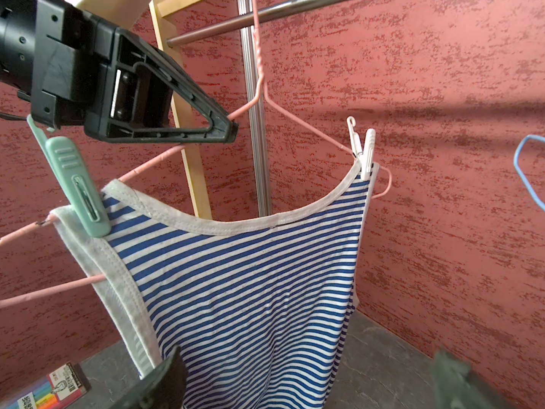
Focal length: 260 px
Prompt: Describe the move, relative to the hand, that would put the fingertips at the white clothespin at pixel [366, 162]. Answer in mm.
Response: 72 millimeters right / 10 millimeters up / 254 millimeters forward

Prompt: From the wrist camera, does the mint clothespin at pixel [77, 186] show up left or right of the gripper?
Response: Left

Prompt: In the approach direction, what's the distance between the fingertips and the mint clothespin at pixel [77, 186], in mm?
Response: 91 millimeters

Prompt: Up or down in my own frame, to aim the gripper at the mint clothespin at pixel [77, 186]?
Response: Up

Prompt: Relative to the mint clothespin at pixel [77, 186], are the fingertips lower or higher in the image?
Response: Lower

